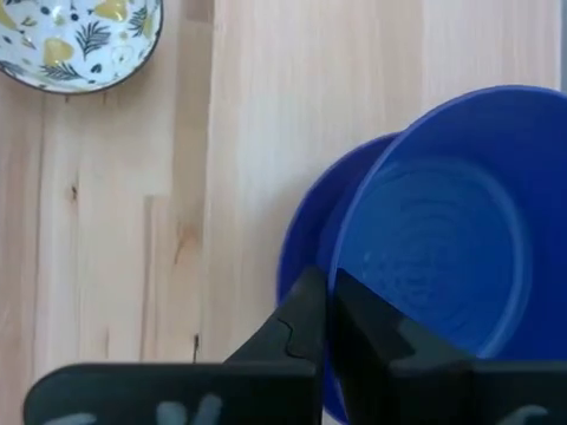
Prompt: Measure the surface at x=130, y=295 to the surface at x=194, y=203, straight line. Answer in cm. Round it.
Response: About 9 cm.

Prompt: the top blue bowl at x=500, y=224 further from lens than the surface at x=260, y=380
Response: Yes.

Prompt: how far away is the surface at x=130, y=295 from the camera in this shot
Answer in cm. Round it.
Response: About 30 cm.

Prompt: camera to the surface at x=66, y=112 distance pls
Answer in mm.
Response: About 298 mm.

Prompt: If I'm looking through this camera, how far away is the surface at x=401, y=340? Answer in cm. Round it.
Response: About 6 cm.

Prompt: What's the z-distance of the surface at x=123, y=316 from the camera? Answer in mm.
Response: About 299 mm.

